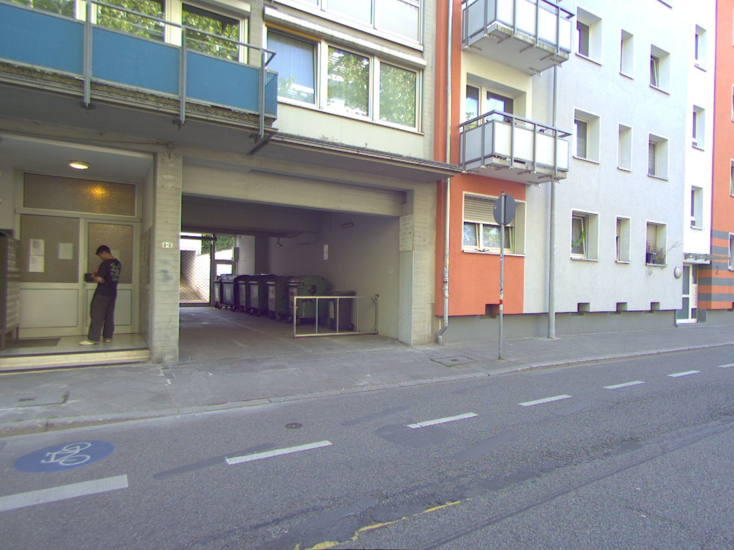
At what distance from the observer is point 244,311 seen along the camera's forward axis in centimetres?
1641

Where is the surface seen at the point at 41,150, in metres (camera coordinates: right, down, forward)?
(-5.34, -1.96, 7.38)

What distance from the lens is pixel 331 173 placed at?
29.9ft

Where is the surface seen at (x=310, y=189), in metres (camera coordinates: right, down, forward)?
(-1.17, -1.72, 9.42)

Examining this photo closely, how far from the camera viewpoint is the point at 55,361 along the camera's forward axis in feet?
22.6

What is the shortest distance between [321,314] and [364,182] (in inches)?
197

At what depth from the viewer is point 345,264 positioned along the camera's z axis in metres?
13.0

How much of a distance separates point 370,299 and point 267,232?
627 centimetres

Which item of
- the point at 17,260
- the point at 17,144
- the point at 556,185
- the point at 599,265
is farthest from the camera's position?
the point at 599,265

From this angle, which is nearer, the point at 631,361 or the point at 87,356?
the point at 87,356

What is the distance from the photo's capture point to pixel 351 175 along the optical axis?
30.5 feet

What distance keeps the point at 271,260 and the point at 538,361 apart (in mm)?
12444

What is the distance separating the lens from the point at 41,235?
8.62 metres

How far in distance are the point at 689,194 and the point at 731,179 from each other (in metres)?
3.37

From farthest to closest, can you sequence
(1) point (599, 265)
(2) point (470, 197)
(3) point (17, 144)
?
1. (1) point (599, 265)
2. (2) point (470, 197)
3. (3) point (17, 144)

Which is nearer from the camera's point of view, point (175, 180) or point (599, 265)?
point (175, 180)

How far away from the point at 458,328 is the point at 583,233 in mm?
5620

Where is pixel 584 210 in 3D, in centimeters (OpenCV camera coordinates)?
(636, -182, 1328)

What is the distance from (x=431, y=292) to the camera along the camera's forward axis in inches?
407

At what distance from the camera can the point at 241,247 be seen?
2053cm

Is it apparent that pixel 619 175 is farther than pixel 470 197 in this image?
Yes

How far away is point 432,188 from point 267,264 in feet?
34.0

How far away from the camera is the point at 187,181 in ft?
26.6
